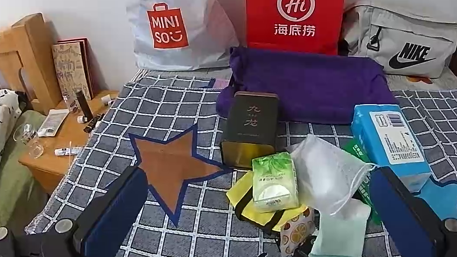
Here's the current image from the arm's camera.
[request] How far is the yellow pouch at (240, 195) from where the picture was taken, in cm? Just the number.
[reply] 33.2
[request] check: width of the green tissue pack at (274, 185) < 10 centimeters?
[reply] yes
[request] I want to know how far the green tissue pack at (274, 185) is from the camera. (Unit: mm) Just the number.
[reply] 313
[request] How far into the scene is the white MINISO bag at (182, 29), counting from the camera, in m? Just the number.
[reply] 0.523
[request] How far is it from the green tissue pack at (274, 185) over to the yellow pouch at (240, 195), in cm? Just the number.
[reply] 5.2
